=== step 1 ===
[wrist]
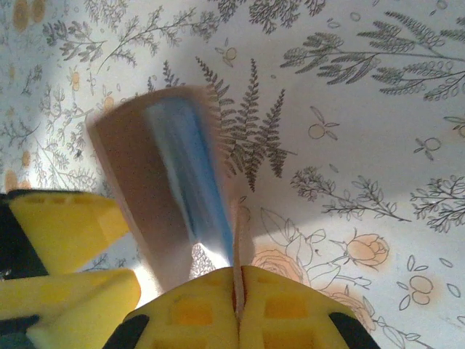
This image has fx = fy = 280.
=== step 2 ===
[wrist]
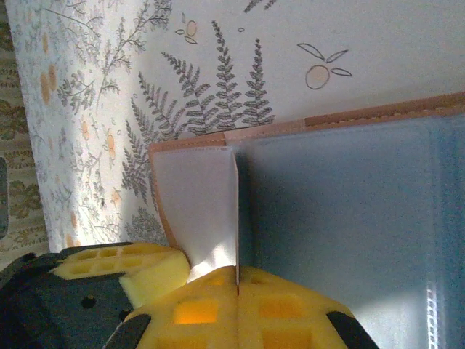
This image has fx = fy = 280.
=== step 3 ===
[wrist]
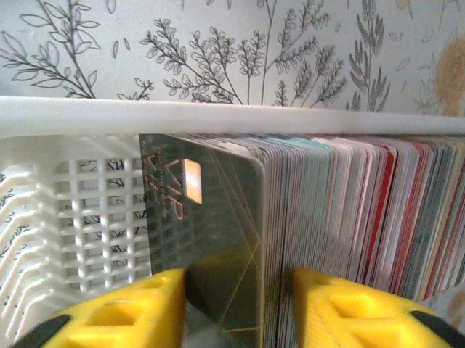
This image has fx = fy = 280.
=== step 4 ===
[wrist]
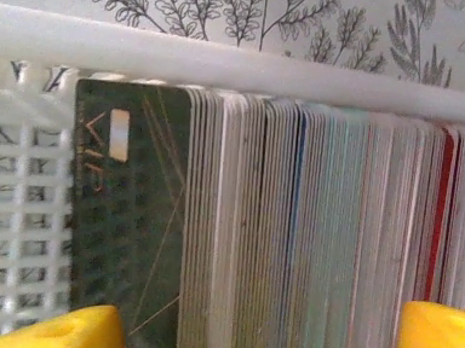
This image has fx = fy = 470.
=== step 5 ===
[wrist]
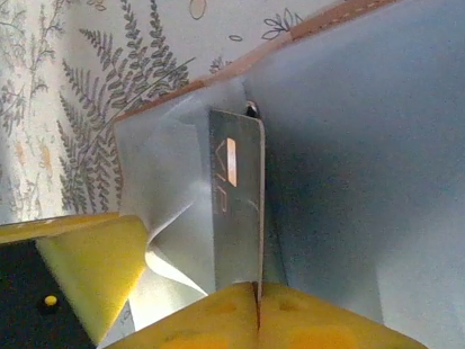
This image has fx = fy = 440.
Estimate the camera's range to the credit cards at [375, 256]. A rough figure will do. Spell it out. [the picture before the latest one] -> Eleven centimetres
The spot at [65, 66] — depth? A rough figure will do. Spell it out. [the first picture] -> Twenty-eight centimetres
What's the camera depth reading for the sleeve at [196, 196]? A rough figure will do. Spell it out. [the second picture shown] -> Fourteen centimetres
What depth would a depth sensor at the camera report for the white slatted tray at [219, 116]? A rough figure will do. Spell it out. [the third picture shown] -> Ten centimetres
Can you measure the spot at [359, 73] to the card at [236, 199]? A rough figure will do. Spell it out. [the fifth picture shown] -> Four centimetres
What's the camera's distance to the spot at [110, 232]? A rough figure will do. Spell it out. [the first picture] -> Seventeen centimetres
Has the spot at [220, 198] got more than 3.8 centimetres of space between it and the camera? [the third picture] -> Yep
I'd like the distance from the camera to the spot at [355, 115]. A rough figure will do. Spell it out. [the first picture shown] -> Fourteen centimetres
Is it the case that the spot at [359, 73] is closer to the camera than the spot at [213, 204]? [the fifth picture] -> Yep
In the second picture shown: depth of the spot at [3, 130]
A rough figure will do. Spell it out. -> Forty-eight centimetres
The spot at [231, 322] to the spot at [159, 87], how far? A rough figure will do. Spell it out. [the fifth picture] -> Eleven centimetres
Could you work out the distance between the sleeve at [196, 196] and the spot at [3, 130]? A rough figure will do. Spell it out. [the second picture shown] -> Fifty-two centimetres
